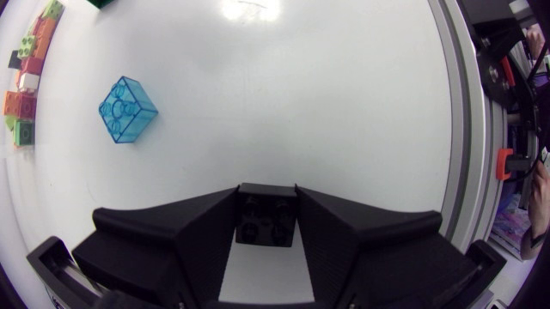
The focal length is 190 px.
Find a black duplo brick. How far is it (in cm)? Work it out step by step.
Position in the image: (267, 222)
Edges: (238, 213), (296, 218)
Apparent size = sqrt((296 - 238)^2 + (218 - 213)^2) = 58 px
Real size ≈ 2.9 cm
Depth = focal length * real size / apparent size = 190 * 2.9 / 58 = 9.5 cm
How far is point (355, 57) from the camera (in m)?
0.112
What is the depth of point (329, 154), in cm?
11.4
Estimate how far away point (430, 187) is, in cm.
11.4
